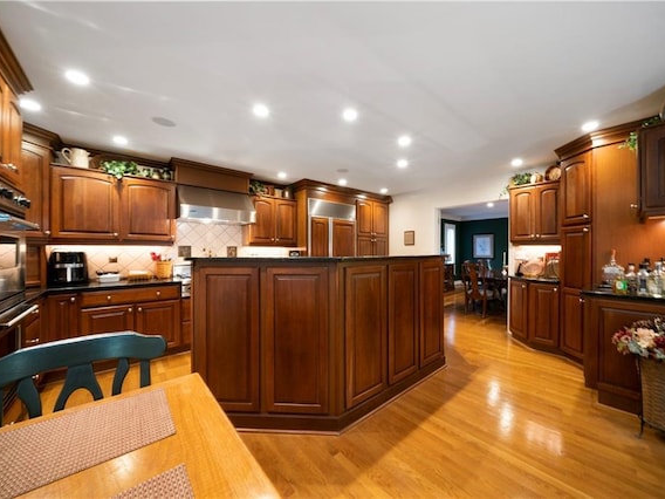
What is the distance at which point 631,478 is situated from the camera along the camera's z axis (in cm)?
152

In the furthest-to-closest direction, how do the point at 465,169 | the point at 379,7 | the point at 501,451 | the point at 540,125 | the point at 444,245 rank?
the point at 444,245 → the point at 465,169 → the point at 540,125 → the point at 501,451 → the point at 379,7

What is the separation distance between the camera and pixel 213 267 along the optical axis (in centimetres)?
217

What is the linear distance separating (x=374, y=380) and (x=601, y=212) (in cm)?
293

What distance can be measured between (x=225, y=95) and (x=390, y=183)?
11.3ft

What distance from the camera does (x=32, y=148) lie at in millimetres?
3001

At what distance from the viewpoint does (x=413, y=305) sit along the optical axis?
106 inches

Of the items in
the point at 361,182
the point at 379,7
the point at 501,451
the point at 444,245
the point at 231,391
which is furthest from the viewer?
the point at 444,245

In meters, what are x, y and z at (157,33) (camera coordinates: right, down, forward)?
(-1.01, -1.26, 1.69)

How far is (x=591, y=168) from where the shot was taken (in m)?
2.85

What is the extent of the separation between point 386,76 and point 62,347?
234cm

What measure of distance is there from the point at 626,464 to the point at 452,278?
6930 mm

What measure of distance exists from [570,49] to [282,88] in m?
1.96

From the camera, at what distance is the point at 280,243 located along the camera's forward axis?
492 centimetres

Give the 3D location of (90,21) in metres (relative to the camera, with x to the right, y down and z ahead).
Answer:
(-1.33, -1.26, 1.63)

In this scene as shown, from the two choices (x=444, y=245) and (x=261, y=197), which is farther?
(x=444, y=245)

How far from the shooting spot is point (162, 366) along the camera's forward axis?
3386 millimetres

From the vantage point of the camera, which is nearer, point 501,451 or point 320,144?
point 501,451

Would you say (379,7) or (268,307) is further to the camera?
(268,307)

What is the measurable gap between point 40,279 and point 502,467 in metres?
4.49

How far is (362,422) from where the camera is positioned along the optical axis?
217 cm

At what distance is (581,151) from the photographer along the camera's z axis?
2.97m

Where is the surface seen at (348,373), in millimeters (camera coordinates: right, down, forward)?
(128, 932, 2095)
